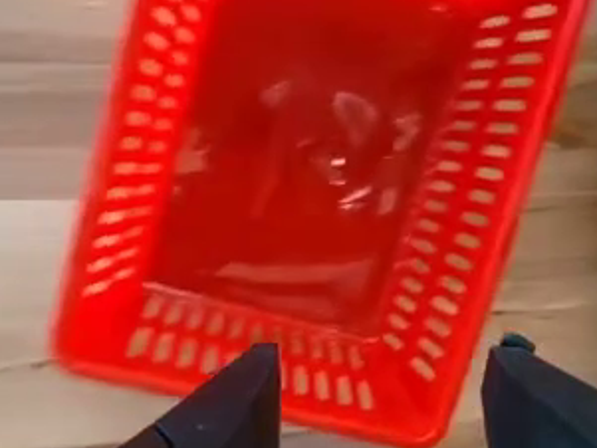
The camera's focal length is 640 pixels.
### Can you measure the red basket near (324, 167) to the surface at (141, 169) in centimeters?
6.7 cm.

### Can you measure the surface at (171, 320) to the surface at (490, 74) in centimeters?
13.3 cm.

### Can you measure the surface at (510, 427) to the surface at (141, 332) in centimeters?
13.6 cm.

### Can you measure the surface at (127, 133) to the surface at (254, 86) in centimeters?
6.1 cm.

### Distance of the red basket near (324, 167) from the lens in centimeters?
23.1 cm.

